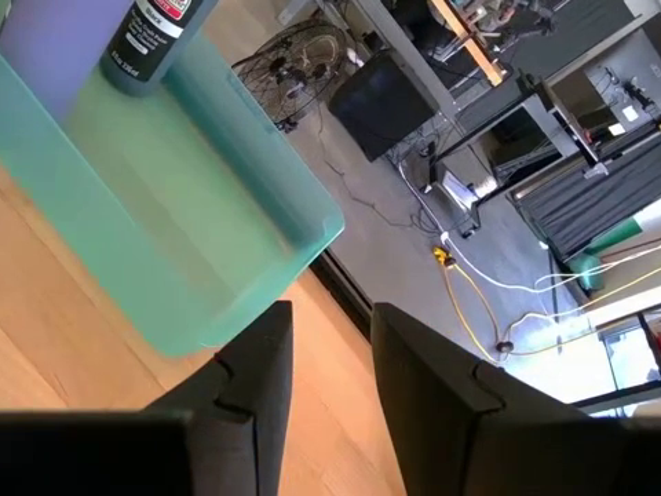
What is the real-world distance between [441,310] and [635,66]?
5.755 ft

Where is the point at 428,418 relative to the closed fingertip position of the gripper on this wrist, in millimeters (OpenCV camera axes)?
(14, 10, -35)

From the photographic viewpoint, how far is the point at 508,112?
3.007m

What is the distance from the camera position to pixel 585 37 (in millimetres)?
3583

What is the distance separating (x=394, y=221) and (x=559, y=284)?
2657 mm

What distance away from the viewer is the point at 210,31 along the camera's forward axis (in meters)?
2.172

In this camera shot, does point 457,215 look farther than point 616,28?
No

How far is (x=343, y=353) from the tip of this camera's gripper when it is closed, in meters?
0.302

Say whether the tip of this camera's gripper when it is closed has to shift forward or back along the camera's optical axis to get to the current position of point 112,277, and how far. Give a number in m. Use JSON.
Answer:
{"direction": "forward", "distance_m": 0.143}

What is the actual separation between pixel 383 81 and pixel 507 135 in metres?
1.618

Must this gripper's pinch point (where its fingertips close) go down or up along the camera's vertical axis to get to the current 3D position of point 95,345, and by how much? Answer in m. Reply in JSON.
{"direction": "down", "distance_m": 0.038}

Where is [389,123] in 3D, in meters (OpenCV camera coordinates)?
(0.341, -0.739, 2.674)

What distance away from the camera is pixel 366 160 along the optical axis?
274.9cm

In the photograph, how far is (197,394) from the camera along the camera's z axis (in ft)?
0.200

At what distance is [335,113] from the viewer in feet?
8.970

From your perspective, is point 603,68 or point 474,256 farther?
point 474,256

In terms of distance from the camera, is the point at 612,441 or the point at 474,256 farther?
the point at 474,256

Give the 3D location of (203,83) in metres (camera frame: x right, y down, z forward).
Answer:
(-0.112, -0.145, 0.383)

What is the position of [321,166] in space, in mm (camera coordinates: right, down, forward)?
(-51, -423, 2305)

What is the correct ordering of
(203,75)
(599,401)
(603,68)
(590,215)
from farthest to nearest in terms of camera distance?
1. (590,215)
2. (603,68)
3. (599,401)
4. (203,75)

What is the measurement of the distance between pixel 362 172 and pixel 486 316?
1201mm

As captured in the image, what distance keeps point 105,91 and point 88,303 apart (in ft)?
0.609

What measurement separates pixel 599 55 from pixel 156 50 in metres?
3.031

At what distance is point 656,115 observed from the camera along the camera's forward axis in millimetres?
2667

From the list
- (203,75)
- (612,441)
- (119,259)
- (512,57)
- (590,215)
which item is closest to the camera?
(612,441)

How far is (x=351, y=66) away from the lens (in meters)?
2.877

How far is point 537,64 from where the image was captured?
3509 mm
